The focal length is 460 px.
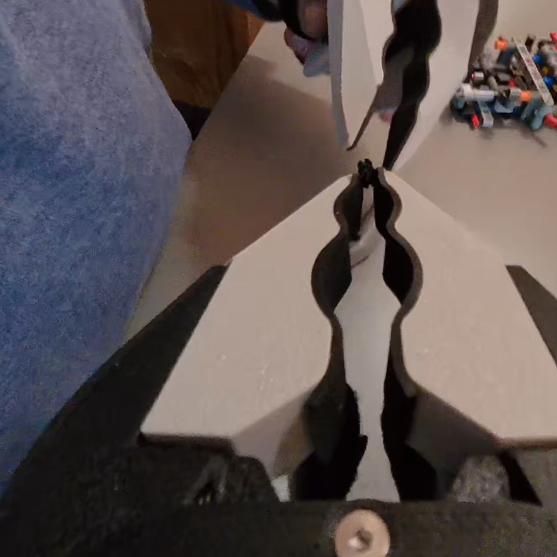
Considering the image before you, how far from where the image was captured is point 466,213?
27.9cm

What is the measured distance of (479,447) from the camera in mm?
64

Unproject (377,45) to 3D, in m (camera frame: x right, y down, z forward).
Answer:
(0.038, -0.089, 0.162)

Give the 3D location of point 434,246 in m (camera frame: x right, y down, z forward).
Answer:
(0.034, -0.007, 0.095)

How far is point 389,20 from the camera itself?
166 mm

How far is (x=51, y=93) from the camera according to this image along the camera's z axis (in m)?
0.177

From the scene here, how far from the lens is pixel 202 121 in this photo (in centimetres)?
41.6

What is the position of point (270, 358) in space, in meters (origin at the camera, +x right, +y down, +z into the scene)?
(0.000, 0.012, 0.078)

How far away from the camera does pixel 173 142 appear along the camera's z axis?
0.873 ft

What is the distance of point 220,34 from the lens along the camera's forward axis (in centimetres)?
72.2

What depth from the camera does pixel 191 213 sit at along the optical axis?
11.02 inches

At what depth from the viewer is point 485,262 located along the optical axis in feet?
0.292
